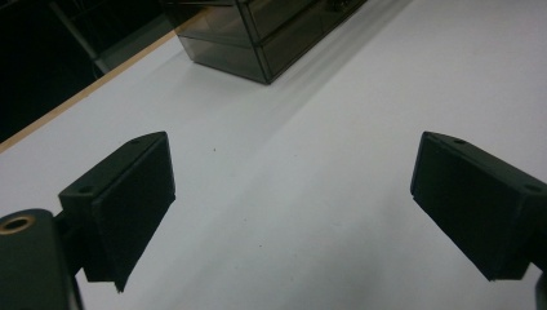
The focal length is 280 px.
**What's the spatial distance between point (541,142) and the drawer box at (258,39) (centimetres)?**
18.5cm.

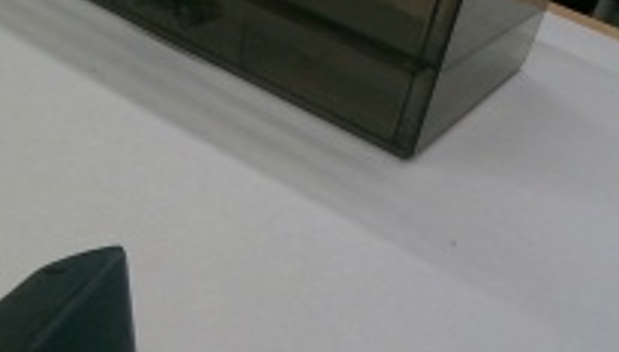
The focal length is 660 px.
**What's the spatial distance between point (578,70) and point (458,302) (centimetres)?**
22.0cm.

